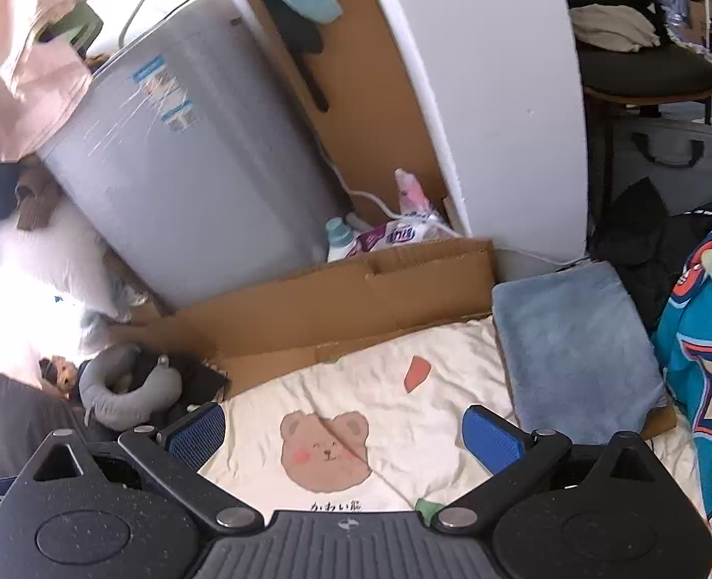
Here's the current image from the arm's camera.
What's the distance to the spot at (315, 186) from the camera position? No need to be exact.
about 86 centimeters
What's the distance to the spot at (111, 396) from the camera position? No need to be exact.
about 74 centimeters
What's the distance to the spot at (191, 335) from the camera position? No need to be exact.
about 92 centimeters
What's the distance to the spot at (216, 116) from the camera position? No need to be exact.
about 57 centimeters
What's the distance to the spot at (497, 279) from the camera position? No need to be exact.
about 69 centimeters
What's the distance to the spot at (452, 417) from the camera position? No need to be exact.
about 63 centimeters
